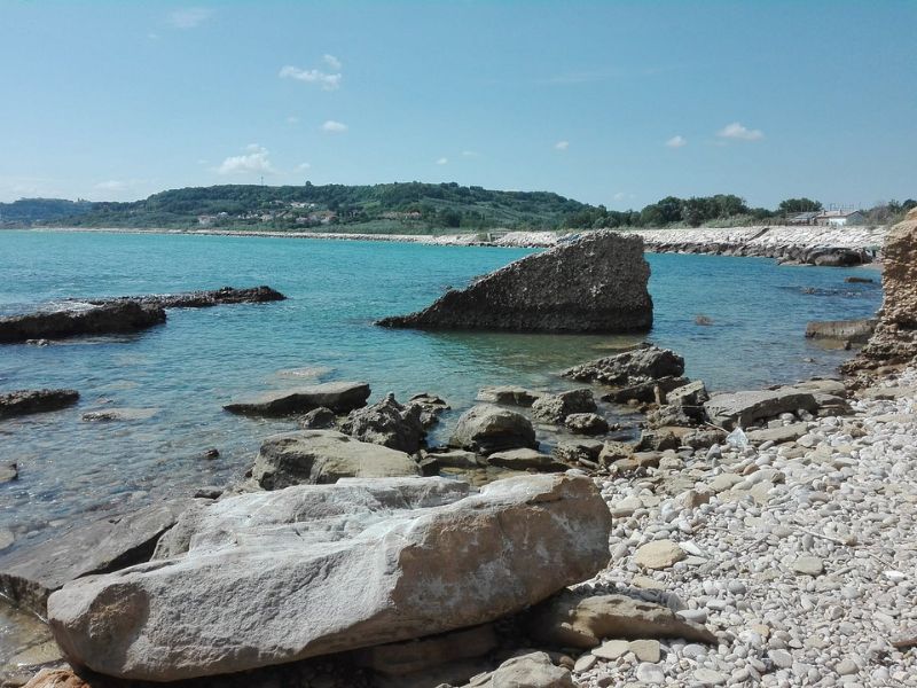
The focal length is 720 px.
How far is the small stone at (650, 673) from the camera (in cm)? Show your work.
Edges: (635, 674), (664, 674)
Real size ≈ 17.4 cm
Size in pixels = 664 − 635 = 29 px
Depth = focal length × real size ÷ size in pixels = 720 × 17.4 ÷ 29 = 432.0 cm
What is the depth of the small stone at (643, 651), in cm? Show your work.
Edges: (629, 650), (661, 650)
Real size ≈ 20.4 cm
Size in pixels = 661 − 629 = 32 px
Depth = focal length × real size ÷ size in pixels = 720 × 20.4 ÷ 32 = 459.0 cm
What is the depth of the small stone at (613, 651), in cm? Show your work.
Edges: (592, 650), (629, 650)
Real size ≈ 24.1 cm
Size in pixels = 629 − 592 = 37 px
Depth = focal length × real size ÷ size in pixels = 720 × 24.1 ÷ 37 = 469.0 cm
